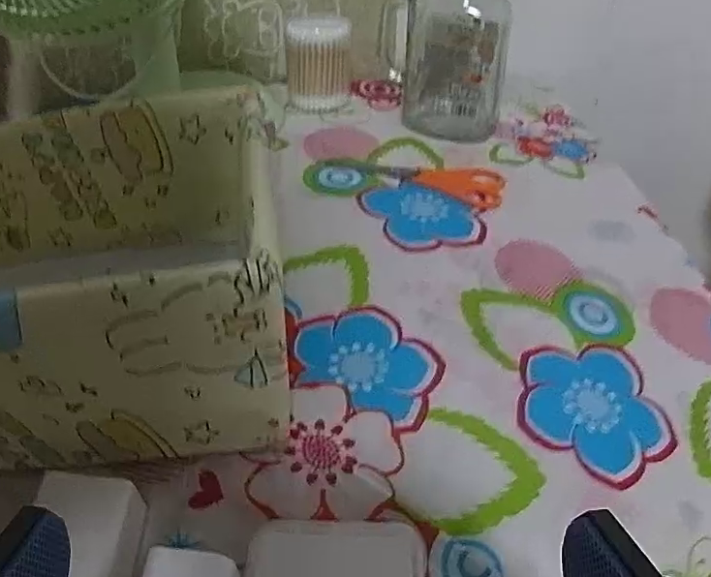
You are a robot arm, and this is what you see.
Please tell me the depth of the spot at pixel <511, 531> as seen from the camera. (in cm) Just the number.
21.8

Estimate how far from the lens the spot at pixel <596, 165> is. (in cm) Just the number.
45.3

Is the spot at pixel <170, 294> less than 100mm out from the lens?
no

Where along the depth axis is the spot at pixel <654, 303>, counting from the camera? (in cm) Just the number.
32.7

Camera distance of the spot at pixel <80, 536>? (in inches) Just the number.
7.2

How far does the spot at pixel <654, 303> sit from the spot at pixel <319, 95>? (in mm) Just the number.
323

